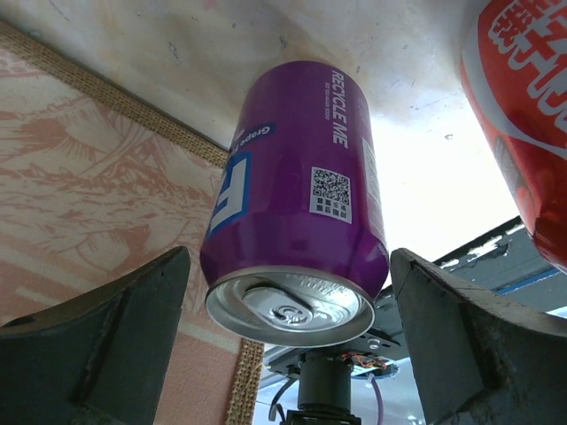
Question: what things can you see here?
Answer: a purple can, a red can, dark gripper fingers, some cables, a patterned surface

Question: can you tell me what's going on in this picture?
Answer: a purple drink can lies between two dark gripper fingers, with part of a red can with white lettering off to the right.

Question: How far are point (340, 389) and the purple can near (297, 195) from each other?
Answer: 35.1 cm

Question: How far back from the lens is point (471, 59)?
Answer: 13.2 cm

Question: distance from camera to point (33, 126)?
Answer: 14.9 cm

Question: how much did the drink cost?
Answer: i can't tell the price from this photo.

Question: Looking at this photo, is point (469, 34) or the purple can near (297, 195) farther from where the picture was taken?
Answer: point (469, 34)

